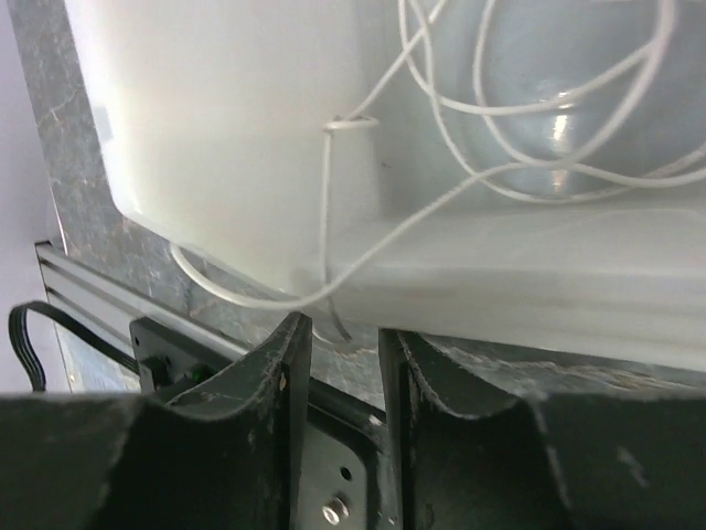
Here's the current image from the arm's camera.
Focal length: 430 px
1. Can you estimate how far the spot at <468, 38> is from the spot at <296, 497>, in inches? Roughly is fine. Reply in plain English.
The direct distance between the spot at <296, 497> and the spot at <468, 38> works out to 5 inches.
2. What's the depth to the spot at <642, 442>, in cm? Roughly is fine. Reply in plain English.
The distance from the camera to the spot at <642, 442> is 3 centimetres.
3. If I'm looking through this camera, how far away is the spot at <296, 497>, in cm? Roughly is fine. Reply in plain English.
Relative to the camera, the spot at <296, 497> sits at a depth of 12 centimetres.
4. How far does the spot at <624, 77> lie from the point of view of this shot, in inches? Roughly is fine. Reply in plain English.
The distance between the lens and the spot at <624, 77> is 4 inches.
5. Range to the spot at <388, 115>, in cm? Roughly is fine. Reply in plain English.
The camera sees the spot at <388, 115> at a depth of 13 centimetres.
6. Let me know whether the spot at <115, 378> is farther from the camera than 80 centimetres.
No.
